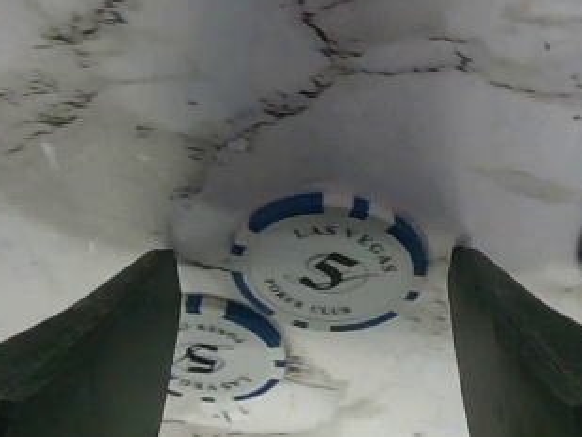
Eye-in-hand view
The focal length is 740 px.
Is the point at <40, 413> less than 0.15 m out from the lens?

Yes.

need distance the point at <40, 413> to the point at <74, 232>
A rough figure will do.

Roughly 0.08 m.

For this image, is the point at <0, 223> less than 0.3 m away from the camera?

Yes.

How far does the point at <83, 206> lie from the point of view of this shot? A rough figure will do.

Roughly 0.15 m.

